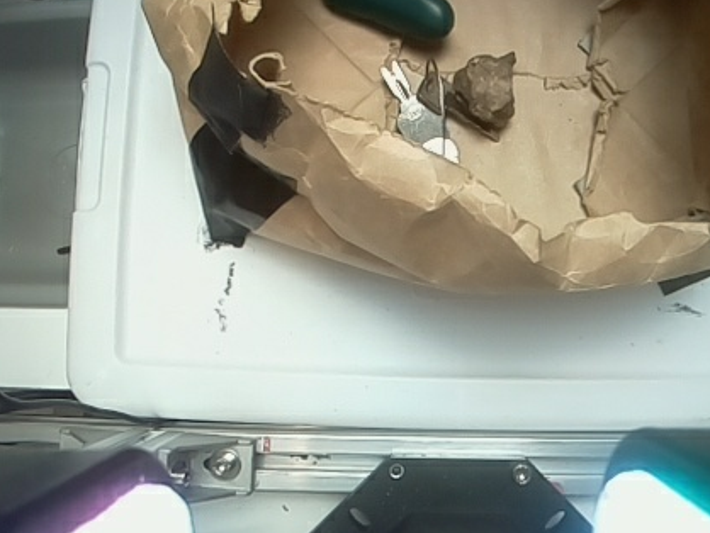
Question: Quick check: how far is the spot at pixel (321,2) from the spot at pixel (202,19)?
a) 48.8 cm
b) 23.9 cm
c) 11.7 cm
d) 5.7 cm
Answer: c

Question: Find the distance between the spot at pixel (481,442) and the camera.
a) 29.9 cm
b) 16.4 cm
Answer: a

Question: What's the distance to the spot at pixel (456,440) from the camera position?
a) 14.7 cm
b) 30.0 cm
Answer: b

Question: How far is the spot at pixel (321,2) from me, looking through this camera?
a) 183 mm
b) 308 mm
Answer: b

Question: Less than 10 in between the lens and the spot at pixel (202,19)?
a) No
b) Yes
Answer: b

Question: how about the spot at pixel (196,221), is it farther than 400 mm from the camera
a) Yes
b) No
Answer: b

